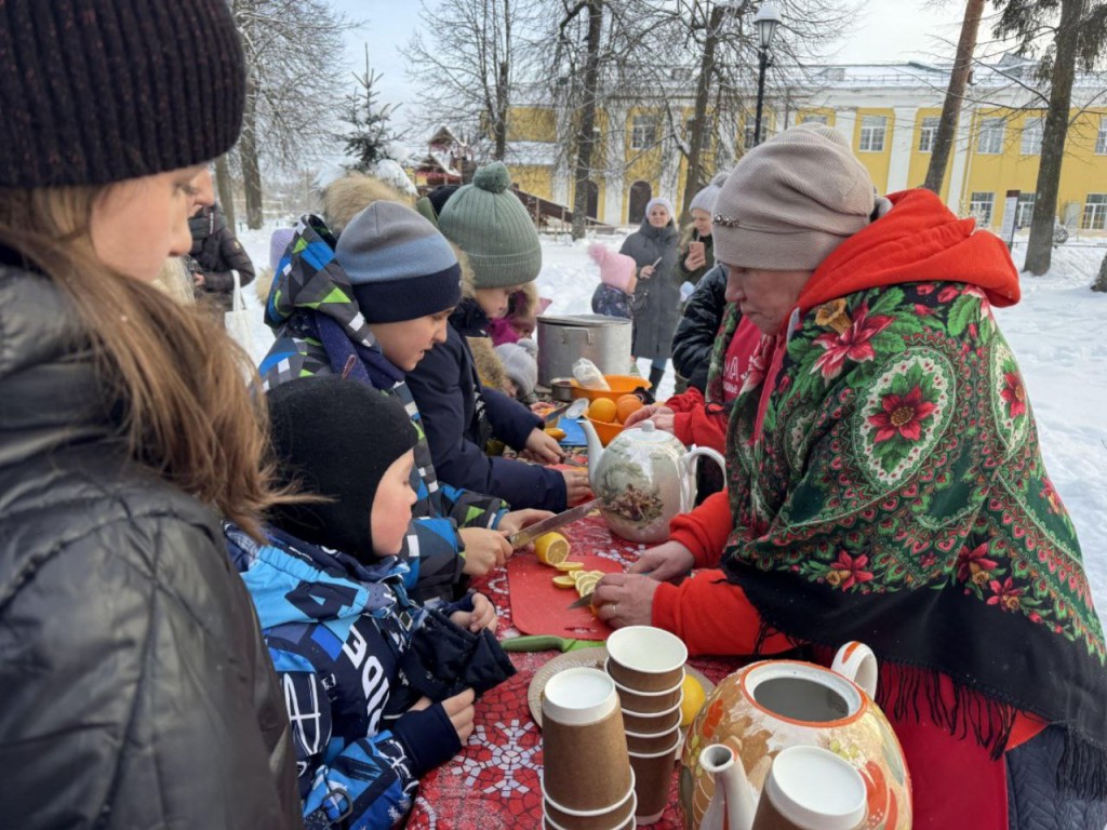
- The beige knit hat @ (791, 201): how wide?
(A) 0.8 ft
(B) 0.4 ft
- A
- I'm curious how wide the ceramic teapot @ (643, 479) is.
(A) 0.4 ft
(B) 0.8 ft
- B
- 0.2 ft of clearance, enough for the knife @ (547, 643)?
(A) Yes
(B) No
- A
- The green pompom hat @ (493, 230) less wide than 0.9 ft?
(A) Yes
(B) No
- A
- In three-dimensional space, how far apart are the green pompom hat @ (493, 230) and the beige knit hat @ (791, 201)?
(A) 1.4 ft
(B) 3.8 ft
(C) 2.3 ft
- B
